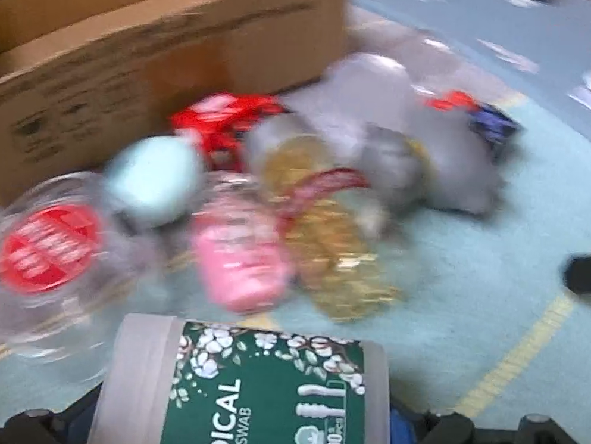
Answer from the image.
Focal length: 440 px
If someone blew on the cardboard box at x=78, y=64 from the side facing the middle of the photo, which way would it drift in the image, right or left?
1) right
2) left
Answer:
2)
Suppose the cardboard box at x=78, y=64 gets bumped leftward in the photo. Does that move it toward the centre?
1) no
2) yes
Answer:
1)
